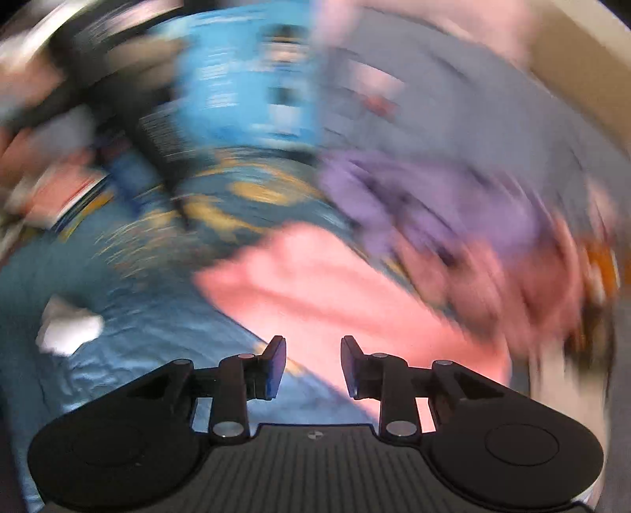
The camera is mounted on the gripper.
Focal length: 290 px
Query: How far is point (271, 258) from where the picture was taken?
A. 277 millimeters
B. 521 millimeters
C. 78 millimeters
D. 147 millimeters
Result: A
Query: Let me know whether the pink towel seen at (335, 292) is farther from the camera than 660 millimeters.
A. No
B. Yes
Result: A
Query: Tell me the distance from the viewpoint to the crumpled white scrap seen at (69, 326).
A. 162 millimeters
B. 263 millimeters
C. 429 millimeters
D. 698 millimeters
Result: A
